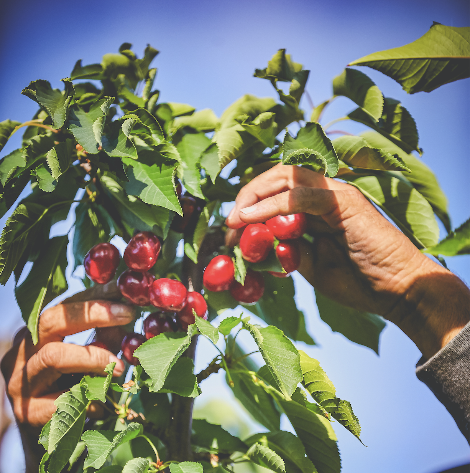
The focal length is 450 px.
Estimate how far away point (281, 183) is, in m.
0.303
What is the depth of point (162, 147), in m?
0.292
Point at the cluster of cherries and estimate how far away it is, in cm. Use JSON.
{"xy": [144, 289], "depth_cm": 29.8}
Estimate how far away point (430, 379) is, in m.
0.299
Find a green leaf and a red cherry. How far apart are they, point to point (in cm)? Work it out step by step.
Green leaf: pixel (43, 282), depth ≈ 31.1 cm
Red cherry: pixel (288, 226), depth ≈ 29.3 cm
Gap in the image plane ≈ 17.2 cm
Depth gap = 31.1 - 29.3 = 1.8 cm
Total distance = √(gap in the image plane² + depth gap²) = √(17.2² + 1.8²) = 17.3 cm
